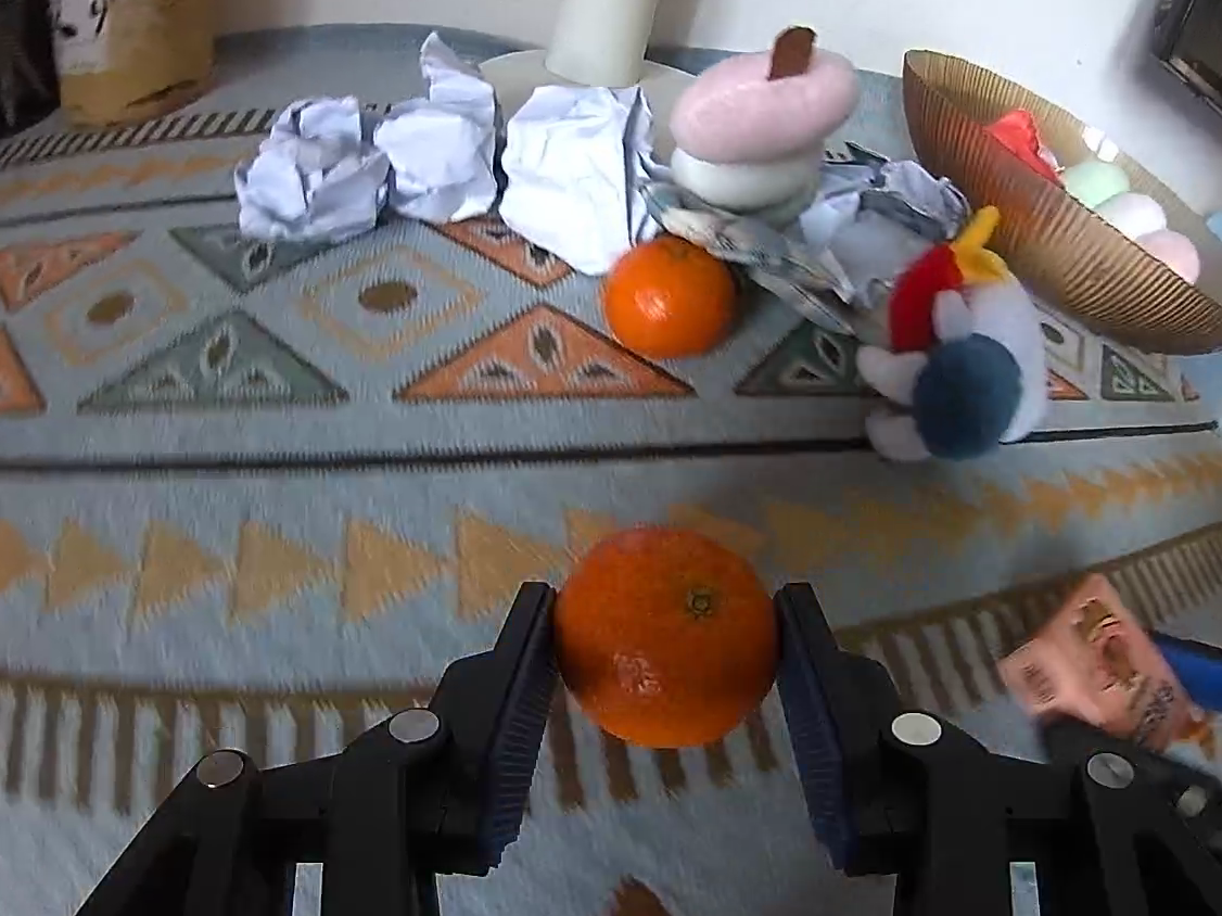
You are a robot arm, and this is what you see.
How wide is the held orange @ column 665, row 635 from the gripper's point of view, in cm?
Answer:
3.6 centimetres
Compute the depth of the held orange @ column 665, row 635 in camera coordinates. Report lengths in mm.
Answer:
100 millimetres
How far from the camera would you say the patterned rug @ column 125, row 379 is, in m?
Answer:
0.146 metres
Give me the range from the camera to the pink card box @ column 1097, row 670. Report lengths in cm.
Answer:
14.4 centimetres
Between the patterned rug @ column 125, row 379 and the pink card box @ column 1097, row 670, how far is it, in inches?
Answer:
11.2 inches
